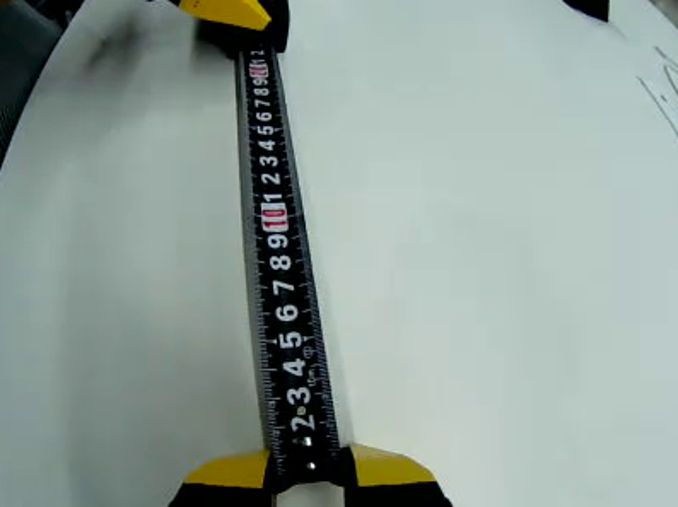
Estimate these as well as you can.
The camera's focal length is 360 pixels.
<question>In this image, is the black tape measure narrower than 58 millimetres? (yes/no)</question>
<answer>yes</answer>
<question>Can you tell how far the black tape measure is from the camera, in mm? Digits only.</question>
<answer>124</answer>
